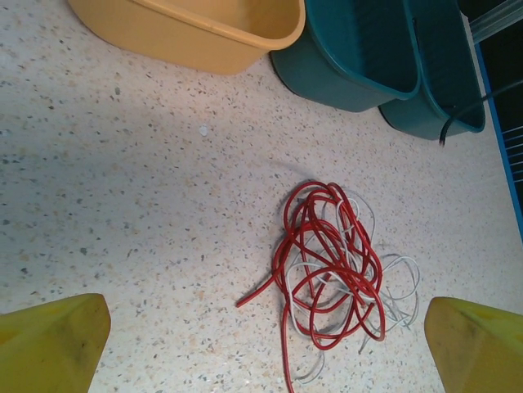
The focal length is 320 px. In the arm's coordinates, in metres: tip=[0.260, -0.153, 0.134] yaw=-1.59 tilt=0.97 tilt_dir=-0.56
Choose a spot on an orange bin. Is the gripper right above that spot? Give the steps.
Orange bin: pixel (211, 36)
Where the gripper would land: (141, 304)
Error right in the image ≈ 0.006 m
Error up in the image ≈ 0.157 m
Image right, in the arm's axes = (cos(yaw), sin(yaw)) = (cos(-1.59), sin(-1.59)) = (-0.019, -1.000)
Image up, in the arm's axes = (-sin(yaw), cos(yaw)) = (1.000, -0.019)
Move = error right × image right + error up × image up = 0.006 × (-0.019, -1.000) + 0.157 × (1.000, -0.019) = (0.157, -0.009) m
Target = tip + move = (0.260, -0.153) + (0.157, -0.009) = (0.417, -0.162) m
Distance to move = √(0.157² + (-0.009)²) = 0.157 m
Lined up (within 0.02 m)? 0.157 ≥ 0.02, so no
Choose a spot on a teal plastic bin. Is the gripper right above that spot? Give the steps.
Teal plastic bin: pixel (347, 29)
Where the gripper would land: (141, 304)
Error right in the image ≈ 0.205 m
Error up in the image ≈ 0.319 m
Image right, in the arm's axes = (cos(yaw), sin(yaw)) = (cos(-1.59), sin(-1.59)) = (-0.019, -1.000)
Image up, in the arm's axes = (-sin(yaw), cos(yaw)) = (1.000, -0.019)
Move = error right × image right + error up × image up = 0.205 × (-0.019, -1.000) + 0.319 × (1.000, -0.019) = (0.315, -0.211) m
Target = tip + move = (0.260, -0.153) + (0.315, -0.211) = (0.575, -0.364) m
Distance to move = √(0.315² + (-0.211)²) = 0.379 m
Lined up (within 0.02 m)? 0.379 ≥ 0.02, so no
